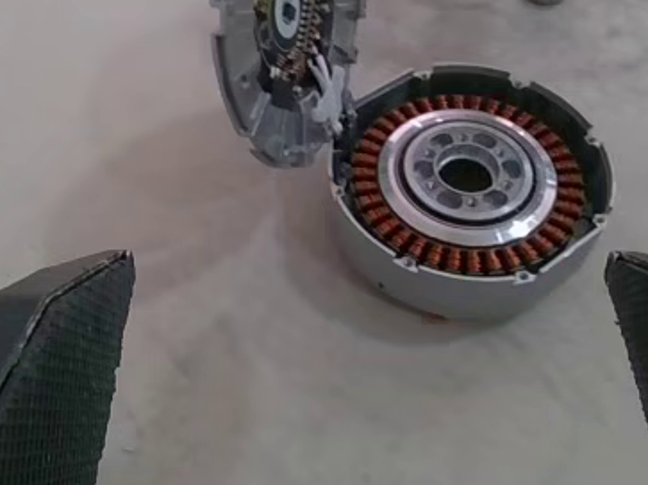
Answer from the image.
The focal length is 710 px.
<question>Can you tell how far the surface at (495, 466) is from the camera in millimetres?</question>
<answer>200</answer>
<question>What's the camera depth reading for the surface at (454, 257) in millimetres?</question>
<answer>212</answer>
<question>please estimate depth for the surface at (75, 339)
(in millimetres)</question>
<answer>83</answer>
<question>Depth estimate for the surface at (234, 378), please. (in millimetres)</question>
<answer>215</answer>
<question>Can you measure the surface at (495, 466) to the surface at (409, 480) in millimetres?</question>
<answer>25</answer>
